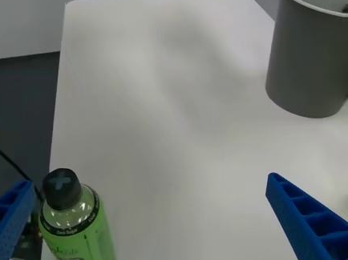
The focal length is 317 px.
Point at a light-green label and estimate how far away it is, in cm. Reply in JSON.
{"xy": [79, 240], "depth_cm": 28.3}
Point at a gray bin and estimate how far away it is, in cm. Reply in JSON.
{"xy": [308, 44], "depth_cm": 51.2}
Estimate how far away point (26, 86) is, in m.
1.816
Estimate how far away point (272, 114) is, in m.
0.622
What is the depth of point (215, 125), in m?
0.601
